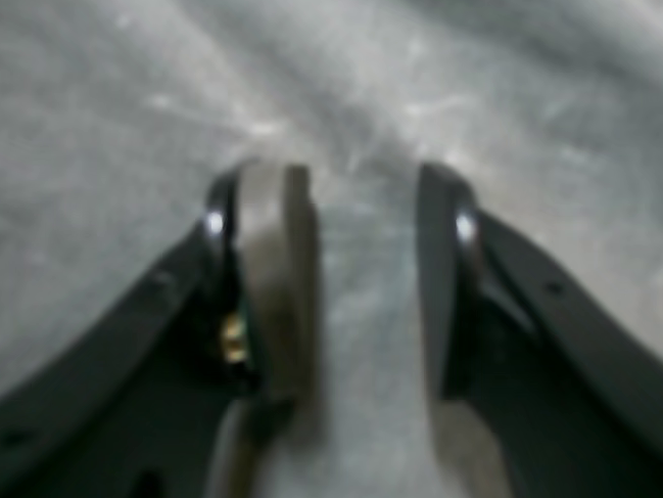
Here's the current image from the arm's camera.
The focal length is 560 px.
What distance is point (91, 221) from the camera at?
131 millimetres
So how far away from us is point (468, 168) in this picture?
130 millimetres
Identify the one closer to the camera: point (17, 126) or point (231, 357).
Point (231, 357)
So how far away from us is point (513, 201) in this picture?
126 millimetres
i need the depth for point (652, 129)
132 millimetres
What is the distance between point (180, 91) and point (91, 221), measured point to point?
36 millimetres
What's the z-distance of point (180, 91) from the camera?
134 millimetres
